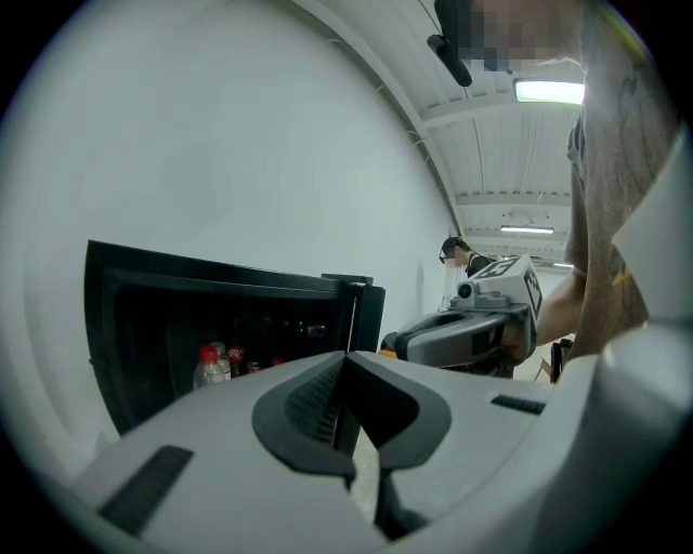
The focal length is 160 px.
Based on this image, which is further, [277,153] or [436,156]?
[436,156]

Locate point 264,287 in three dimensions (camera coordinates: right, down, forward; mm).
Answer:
(-104, 15, 193)

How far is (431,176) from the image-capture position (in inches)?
80.26

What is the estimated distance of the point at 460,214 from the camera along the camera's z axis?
3.13 metres

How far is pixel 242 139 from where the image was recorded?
1.406 feet

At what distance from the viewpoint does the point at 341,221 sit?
86.3 cm

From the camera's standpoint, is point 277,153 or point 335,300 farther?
point 277,153

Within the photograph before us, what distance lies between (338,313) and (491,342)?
240mm

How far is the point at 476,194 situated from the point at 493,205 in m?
0.39

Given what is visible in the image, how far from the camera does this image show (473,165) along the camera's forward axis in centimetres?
175.1

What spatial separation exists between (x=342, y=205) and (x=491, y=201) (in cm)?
332.0

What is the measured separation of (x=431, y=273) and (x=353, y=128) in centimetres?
198.2

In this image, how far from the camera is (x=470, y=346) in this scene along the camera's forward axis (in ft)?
0.36

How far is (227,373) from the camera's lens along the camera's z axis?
1.023 ft

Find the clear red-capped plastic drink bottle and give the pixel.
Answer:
(209,365)

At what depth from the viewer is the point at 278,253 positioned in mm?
623

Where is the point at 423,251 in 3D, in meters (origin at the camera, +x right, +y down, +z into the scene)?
(0.939, -0.294, 1.869)

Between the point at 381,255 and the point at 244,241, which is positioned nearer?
the point at 244,241
